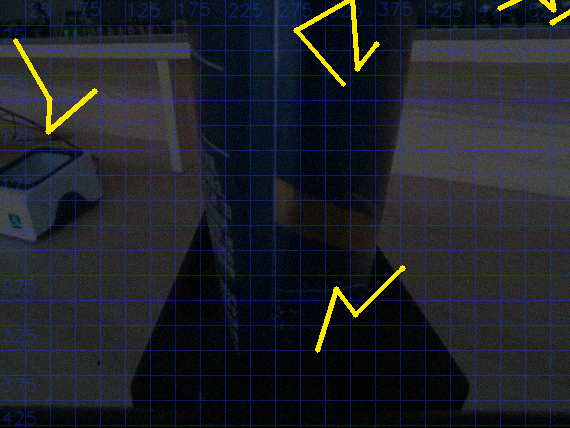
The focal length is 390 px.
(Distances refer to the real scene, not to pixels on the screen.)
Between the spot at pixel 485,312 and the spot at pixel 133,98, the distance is 23.3 inches.
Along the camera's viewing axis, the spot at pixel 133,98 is 25.1 inches out.
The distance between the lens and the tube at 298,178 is 2.1 inches.
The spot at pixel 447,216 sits 16.1 inches from the camera.
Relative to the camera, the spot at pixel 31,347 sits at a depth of 11.0 inches.
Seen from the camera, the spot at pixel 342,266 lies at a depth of 2.5 inches.
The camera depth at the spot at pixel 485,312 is 12.0 inches.
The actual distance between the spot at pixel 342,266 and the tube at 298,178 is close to 0.7 inches.
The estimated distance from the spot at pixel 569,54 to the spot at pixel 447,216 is 6.7 inches.
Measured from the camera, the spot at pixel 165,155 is 23.9 inches away.
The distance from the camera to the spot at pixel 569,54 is 11.4 inches.
